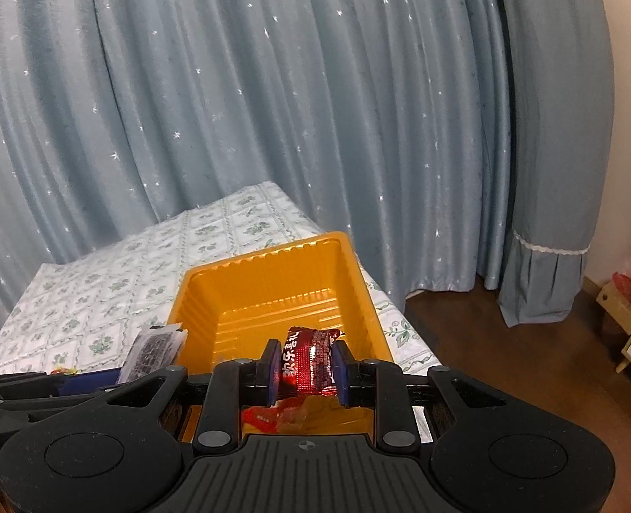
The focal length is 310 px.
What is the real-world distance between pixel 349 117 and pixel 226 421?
0.910 meters

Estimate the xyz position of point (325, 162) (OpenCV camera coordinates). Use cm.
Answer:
(3.3, -29.2, 94.8)

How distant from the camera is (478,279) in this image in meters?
1.419

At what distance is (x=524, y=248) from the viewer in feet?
3.297

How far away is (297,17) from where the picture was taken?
700mm

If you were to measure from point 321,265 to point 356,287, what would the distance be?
0.102 m

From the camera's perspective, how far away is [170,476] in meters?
0.041

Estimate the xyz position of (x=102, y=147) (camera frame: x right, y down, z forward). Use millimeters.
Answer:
(-538, -286, 638)

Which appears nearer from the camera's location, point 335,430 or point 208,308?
point 335,430

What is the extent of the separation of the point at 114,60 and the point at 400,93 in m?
0.846

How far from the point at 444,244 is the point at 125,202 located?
3.868ft

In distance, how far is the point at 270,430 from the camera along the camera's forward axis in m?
0.232

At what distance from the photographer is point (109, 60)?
551 millimetres

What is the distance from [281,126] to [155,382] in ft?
2.882

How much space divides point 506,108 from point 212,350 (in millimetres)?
1155

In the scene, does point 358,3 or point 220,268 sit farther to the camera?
point 358,3

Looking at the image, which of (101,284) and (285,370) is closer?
(285,370)

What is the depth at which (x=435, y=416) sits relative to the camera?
7.4 centimetres

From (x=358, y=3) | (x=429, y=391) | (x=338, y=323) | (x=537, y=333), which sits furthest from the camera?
(x=537, y=333)

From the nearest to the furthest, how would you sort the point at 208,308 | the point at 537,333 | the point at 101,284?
the point at 208,308, the point at 101,284, the point at 537,333

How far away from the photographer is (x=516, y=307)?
112.8 centimetres

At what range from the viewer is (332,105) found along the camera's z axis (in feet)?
2.820

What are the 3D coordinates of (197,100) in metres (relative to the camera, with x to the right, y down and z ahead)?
(-0.302, -0.410, 0.709)
